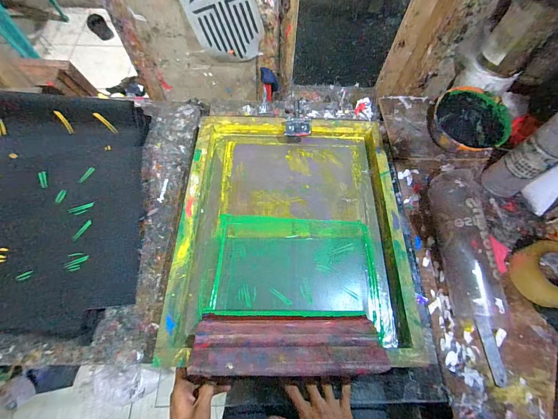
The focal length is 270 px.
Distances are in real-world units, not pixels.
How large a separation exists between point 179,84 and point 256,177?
40.5 cm

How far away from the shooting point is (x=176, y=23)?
0.66 metres

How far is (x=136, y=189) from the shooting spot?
0.64 metres

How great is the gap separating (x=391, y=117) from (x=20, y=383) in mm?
1357

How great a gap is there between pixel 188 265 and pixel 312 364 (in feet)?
0.93

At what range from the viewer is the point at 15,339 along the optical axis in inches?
19.77

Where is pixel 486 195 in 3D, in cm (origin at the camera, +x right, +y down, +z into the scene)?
(52.0, -3.6, 68.1)

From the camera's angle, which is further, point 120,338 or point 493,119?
point 493,119

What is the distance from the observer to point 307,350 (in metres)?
0.43

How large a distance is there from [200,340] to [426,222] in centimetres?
53.5

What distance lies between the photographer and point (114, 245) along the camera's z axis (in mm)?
575

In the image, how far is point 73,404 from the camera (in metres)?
0.99

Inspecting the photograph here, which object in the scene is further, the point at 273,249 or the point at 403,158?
the point at 403,158

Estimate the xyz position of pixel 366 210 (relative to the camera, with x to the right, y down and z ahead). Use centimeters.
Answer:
(20.2, 0.2, 62.6)

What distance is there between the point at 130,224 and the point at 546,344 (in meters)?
0.88

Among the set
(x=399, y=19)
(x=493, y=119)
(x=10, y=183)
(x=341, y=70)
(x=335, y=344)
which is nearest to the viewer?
(x=335, y=344)

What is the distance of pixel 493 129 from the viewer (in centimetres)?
67.5

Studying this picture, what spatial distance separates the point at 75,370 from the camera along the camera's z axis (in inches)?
39.60

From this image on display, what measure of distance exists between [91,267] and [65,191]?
19.3 cm

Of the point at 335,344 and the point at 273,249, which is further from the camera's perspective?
the point at 273,249

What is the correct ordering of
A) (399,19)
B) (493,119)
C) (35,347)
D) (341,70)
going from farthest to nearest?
(341,70) → (399,19) → (493,119) → (35,347)

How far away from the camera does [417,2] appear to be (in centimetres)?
69.3

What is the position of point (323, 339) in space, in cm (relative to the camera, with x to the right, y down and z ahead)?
(7.4, 21.5, 45.1)
